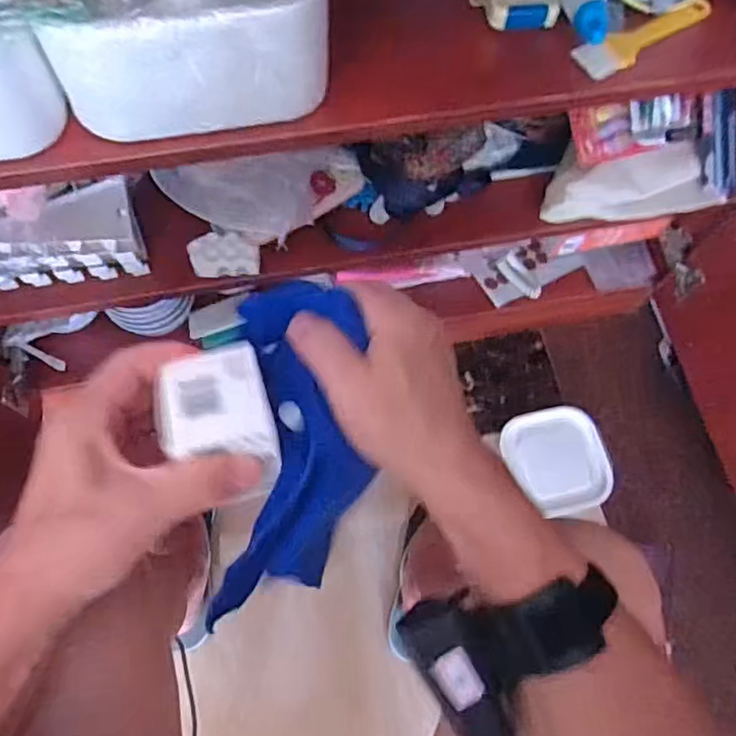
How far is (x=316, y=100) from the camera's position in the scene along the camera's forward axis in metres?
0.48

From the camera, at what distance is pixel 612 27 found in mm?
537

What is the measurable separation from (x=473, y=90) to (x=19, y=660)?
0.48 metres

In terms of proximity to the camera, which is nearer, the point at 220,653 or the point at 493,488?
the point at 493,488

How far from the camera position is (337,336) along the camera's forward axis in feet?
1.10

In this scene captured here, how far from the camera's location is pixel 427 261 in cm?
85.8

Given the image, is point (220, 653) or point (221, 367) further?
point (220, 653)

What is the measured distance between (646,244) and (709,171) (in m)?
0.17

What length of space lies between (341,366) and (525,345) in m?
0.67

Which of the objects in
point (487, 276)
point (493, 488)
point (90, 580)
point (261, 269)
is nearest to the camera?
point (90, 580)

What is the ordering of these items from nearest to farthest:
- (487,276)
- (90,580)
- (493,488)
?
1. (90,580)
2. (493,488)
3. (487,276)

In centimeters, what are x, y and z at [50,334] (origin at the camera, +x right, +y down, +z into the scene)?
(-37.2, -3.9, 72.6)

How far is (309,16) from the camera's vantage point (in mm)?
417

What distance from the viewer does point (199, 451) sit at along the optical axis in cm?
29.2

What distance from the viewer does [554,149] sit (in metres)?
0.72

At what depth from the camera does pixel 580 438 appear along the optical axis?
33.29 inches

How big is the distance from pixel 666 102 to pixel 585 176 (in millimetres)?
124

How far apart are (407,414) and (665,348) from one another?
30.52 inches

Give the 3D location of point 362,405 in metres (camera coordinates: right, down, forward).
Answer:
(-0.003, 0.019, 0.313)

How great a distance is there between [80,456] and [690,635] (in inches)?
37.09

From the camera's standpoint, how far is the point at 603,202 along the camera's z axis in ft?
2.25

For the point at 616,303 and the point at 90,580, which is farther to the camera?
the point at 616,303

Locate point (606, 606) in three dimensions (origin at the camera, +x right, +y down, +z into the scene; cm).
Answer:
(11.3, 11.3, 30.2)
